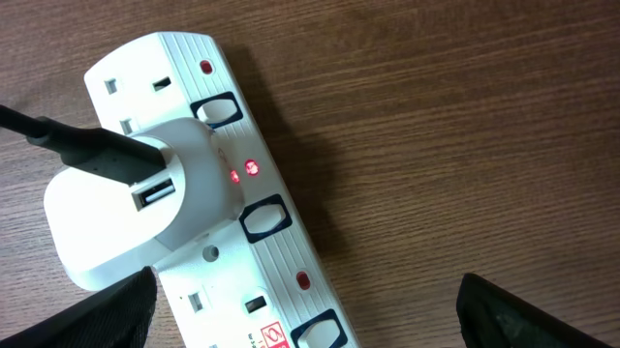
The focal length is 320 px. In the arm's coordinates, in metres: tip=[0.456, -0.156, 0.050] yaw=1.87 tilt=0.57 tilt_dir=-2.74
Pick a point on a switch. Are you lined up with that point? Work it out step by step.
Switch: at (267, 216)
Going straight down, the gripper lands at: (313, 267)
Error right in the picture ≈ -0.019 m
Error up in the picture ≈ 0.022 m
Picture right, in the arm's axes = (cos(yaw), sin(yaw)) = (cos(1.87), sin(1.87)) = (-0.295, 0.956)
Picture up, in the arm's axes = (-sin(yaw), cos(yaw)) = (-0.956, -0.295)
Move = error right · picture right + error up · picture up = -0.019 · (-0.295, 0.956) + 0.022 · (-0.956, -0.295) = (-0.015, -0.025) m
Target = tip + move = (0.456, -0.156) + (-0.015, -0.025) = (0.441, -0.181) m
Length of the move = √((-0.015)² + (-0.025)²) = 0.029 m
Lined up (within 0.02 m)? 0.029 ≥ 0.02, so no
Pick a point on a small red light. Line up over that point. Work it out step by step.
Small red light: at (205, 64)
Going straight down, the gripper lands at: (313, 267)
Error right in the picture ≈ -0.052 m
Error up in the picture ≈ 0.093 m
Picture right, in the arm's axes = (cos(yaw), sin(yaw)) = (cos(1.87), sin(1.87)) = (-0.295, 0.956)
Picture up, in the arm's axes = (-sin(yaw), cos(yaw)) = (-0.956, -0.295)
Move = error right · picture right + error up · picture up = -0.052 · (-0.295, 0.956) + 0.093 · (-0.956, -0.295) = (-0.074, -0.077) m
Target = tip + move = (0.456, -0.156) + (-0.074, -0.077) = (0.382, -0.233) m
Length of the move = √((-0.074)² + (-0.077)²) = 0.107 m
Lined up before the move (within 0.02 m)? 0.107 ≥ 0.02, so no
